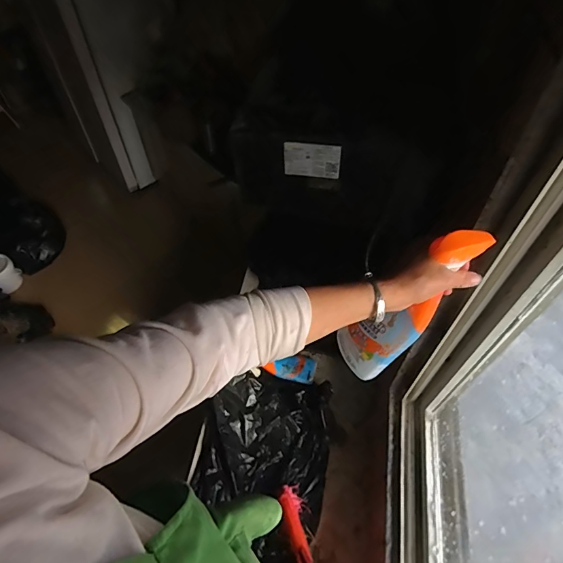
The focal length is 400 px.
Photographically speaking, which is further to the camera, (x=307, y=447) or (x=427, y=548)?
(x=307, y=447)

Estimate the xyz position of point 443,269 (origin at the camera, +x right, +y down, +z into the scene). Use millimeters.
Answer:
(180, -13, 446)

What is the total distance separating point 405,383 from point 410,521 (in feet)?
1.053

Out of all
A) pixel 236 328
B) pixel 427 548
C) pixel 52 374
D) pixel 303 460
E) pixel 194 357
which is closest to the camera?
pixel 52 374

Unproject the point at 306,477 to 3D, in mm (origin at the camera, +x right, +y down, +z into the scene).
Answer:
(75, 594, 1216)

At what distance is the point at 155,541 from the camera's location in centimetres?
22.0

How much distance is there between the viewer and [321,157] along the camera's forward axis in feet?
2.593

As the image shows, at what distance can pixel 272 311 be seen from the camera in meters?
0.392

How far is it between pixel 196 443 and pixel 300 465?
0.334 metres

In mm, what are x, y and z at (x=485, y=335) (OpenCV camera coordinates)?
(373, 99, 733)

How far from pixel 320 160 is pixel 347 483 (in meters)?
1.002

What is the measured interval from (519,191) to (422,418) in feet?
2.300

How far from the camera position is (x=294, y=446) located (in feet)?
4.185

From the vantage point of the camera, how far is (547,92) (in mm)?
449

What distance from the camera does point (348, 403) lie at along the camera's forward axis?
1.379 m

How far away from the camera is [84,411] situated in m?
0.213

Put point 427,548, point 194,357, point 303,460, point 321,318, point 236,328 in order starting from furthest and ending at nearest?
point 303,460
point 427,548
point 321,318
point 236,328
point 194,357

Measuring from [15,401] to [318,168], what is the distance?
2.352 feet

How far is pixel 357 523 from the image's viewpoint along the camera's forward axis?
1194 mm

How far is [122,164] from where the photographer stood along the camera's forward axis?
2.514 metres

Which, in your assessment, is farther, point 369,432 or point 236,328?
point 369,432

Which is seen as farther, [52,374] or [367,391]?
[367,391]

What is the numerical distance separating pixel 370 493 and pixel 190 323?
1153 millimetres
